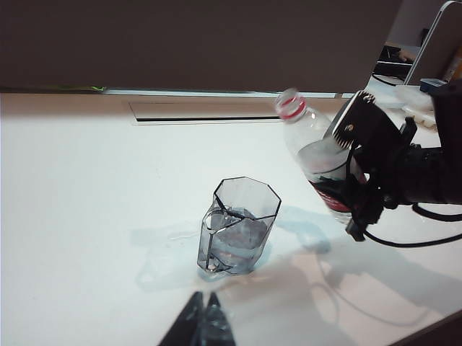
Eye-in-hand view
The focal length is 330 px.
Which is nearer the right edge of the frame, the bottle at (310, 140) or the mug at (238, 227)?
the bottle
When pixel columns are numbered from the right, which object has the smaller column index, the mug at (238, 227) or the bottle at (310, 140)?
the bottle
